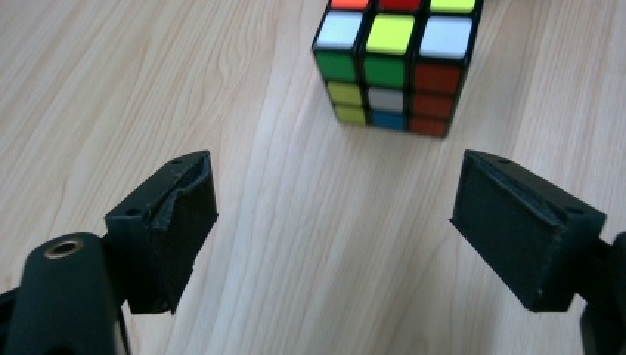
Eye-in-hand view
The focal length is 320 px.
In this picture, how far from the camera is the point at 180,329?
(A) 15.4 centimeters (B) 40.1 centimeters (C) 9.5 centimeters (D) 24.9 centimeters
(A) 15.4 centimeters
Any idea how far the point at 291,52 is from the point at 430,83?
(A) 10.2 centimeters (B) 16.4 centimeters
(A) 10.2 centimeters
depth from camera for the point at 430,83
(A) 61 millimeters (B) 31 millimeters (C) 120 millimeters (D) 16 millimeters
(C) 120 millimeters
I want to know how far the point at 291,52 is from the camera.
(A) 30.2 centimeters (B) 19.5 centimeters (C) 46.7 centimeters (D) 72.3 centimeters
(B) 19.5 centimeters
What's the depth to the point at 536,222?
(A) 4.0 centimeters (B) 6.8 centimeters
(B) 6.8 centimeters
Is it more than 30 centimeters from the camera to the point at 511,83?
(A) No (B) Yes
(A) No
